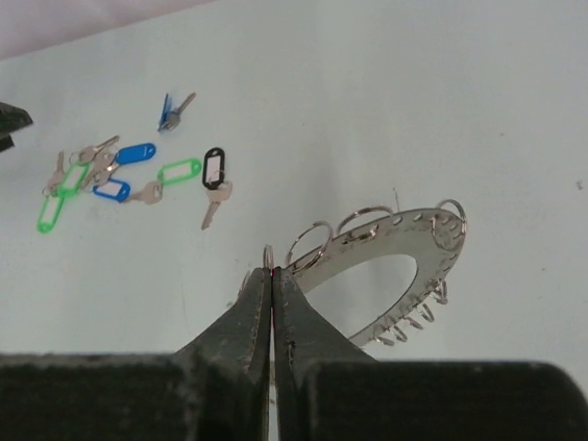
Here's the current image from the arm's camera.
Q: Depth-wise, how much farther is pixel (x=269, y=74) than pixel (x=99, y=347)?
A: approximately 0.085 m
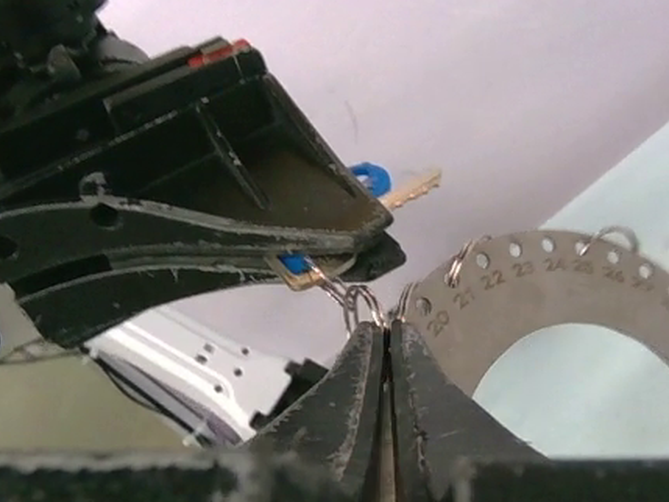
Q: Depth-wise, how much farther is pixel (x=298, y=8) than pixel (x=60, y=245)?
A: approximately 0.500 m
